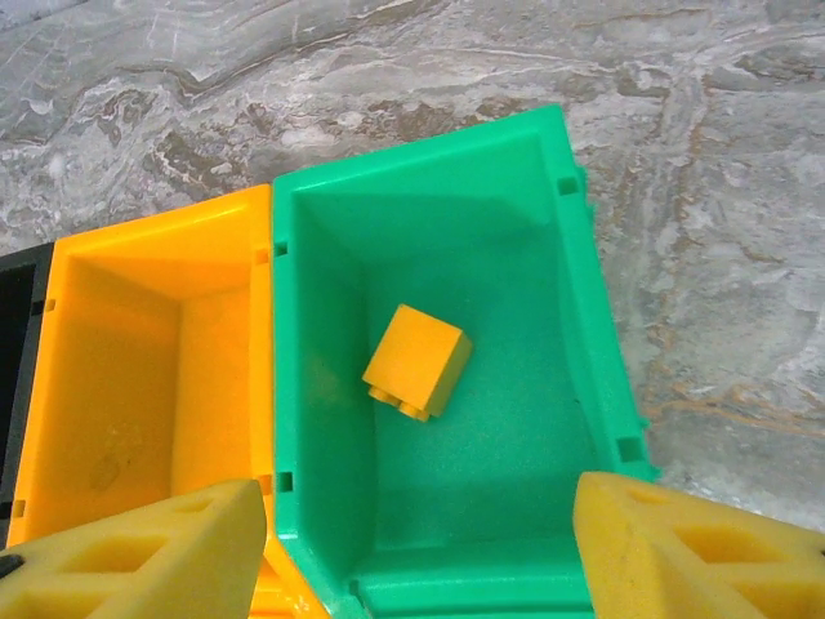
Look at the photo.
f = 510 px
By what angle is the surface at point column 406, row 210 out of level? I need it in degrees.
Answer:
85°
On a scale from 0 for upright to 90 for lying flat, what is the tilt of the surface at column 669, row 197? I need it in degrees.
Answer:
90°
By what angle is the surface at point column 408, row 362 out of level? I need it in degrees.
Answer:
2°
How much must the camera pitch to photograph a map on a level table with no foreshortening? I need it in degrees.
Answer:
24°
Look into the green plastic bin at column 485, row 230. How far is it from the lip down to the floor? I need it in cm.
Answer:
8 cm
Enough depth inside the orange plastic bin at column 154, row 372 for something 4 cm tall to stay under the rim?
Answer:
Yes
